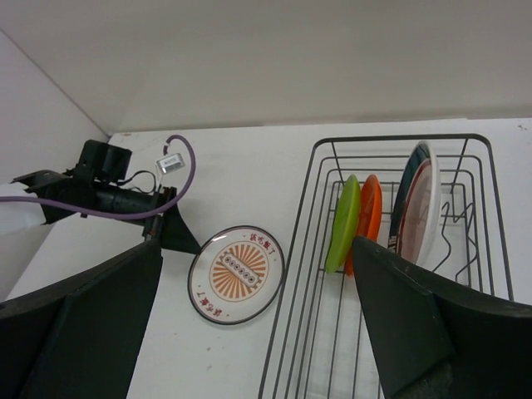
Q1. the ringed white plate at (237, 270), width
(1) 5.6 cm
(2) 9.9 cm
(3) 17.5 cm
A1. 3

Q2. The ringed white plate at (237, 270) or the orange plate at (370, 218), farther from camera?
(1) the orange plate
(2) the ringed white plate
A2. 2

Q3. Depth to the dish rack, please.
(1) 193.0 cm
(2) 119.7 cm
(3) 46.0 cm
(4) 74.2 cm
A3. 3

